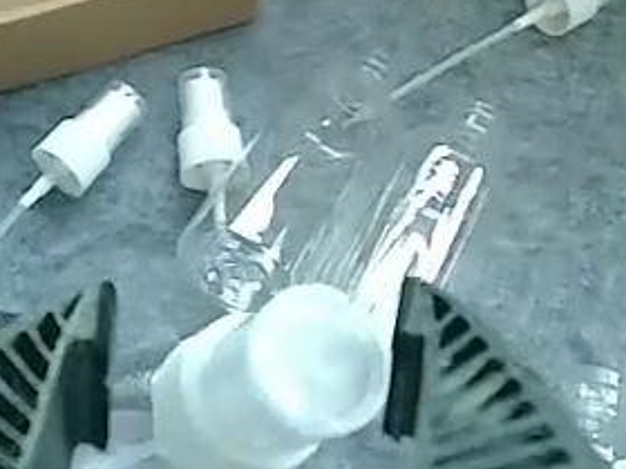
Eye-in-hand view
Q1. camera to the surface at (604, 450) distance pls
Answer in a sentence.
A1. As far as I can tell, the surface at (604, 450) is 32.6 centimetres from the camera.

Q2. Using depth, how far is the surface at (479, 304) from the surface at (112, 199)? Answer in a sentence.
A2. distance from the surface at (479, 304) to the surface at (112, 199) is roughly 12.9 centimetres

Q3. Does the surface at (188, 282) sit beyond the 20 centimetres mark from the camera? (yes/no)
A3. yes

Q4. Taking 50 centimetres as the threshold, is the surface at (479, 304) beyond it from the camera? (yes/no)
A4. no

Q5. Guess how far the surface at (432, 197) is from the lens. Answer in a sentence.
A5. The surface at (432, 197) has a depth from the camera of 36.2 centimetres.

Q6. I want to know how far the surface at (385, 240) is from the surface at (432, 197). Answer in a sentence.
A6. From the surface at (385, 240) to the surface at (432, 197) it is 2.5 centimetres.

